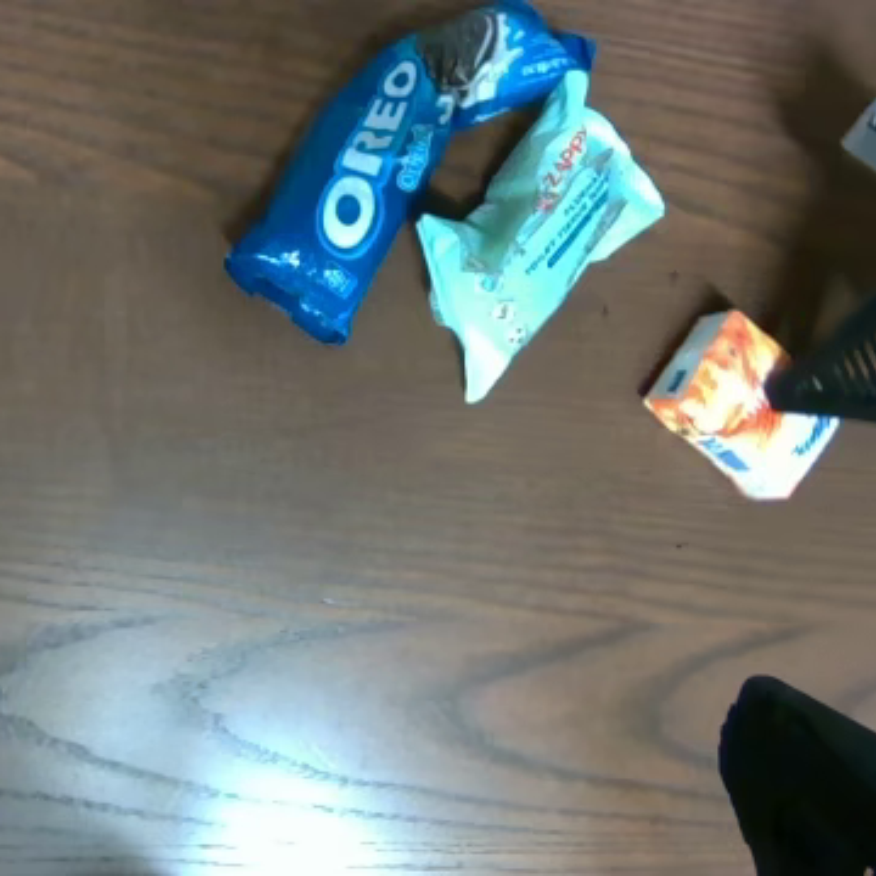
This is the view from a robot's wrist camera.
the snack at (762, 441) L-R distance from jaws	right 18.7 cm
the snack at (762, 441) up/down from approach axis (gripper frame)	down 8.3 cm
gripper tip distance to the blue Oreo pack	29.4 cm
